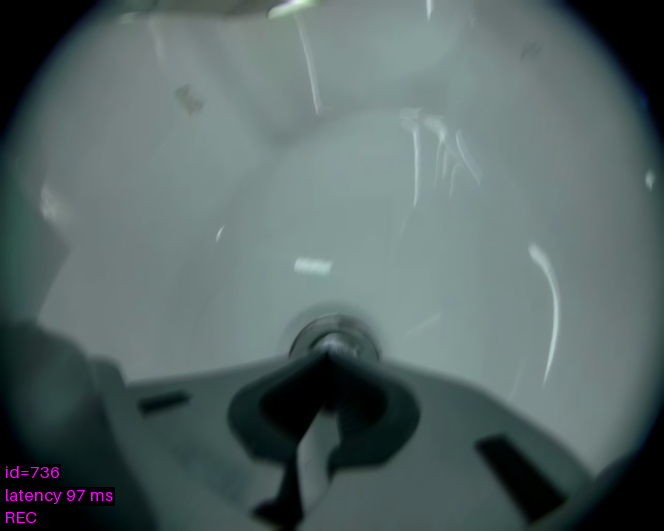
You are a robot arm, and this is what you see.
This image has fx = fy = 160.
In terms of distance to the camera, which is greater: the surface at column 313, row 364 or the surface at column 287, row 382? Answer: surface at column 313, row 364
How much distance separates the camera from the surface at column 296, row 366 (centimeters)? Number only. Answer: 8.0
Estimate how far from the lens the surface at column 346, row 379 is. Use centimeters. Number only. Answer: 8.4
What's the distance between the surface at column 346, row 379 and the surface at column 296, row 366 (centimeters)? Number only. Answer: 3.1
